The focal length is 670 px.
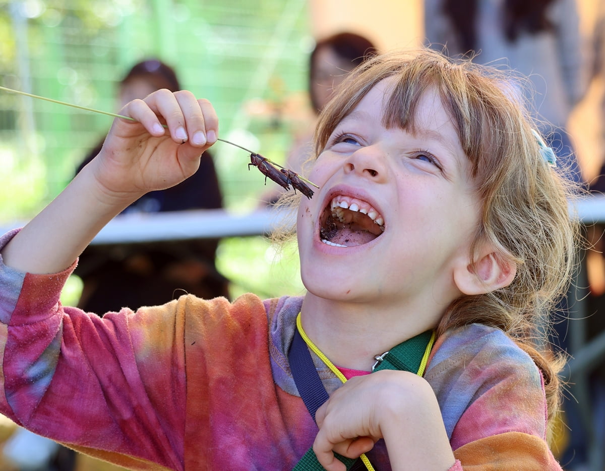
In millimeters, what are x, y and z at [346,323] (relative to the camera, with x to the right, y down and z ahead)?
(95, 190, 1450)

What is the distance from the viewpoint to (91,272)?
11.6ft

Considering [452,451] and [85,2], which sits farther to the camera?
[85,2]

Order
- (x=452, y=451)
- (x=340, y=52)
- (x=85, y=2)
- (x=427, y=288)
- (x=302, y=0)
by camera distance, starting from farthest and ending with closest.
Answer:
(x=302, y=0) → (x=85, y=2) → (x=340, y=52) → (x=427, y=288) → (x=452, y=451)

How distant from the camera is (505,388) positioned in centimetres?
130

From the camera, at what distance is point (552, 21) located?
12.9 ft

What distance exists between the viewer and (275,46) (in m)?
7.93

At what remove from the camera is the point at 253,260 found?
686 cm

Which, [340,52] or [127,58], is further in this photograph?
[127,58]

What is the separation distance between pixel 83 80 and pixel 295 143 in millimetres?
3642

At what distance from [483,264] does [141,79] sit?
2797 millimetres

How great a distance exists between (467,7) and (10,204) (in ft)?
16.9

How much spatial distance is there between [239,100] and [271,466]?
6638 millimetres

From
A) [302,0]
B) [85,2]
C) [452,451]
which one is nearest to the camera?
[452,451]

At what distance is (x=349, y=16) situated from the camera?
670 cm

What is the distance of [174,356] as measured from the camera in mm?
1414

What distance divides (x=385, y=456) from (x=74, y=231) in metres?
0.77

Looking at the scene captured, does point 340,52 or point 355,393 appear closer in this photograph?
point 355,393

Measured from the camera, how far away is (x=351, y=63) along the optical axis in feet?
12.4

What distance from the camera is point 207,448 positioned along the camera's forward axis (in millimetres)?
1383

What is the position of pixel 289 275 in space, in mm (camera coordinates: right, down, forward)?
(-65, 203, 3422)

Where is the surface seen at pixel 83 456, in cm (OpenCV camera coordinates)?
(-125, 127, 386)

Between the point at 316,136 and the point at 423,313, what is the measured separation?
0.61 m
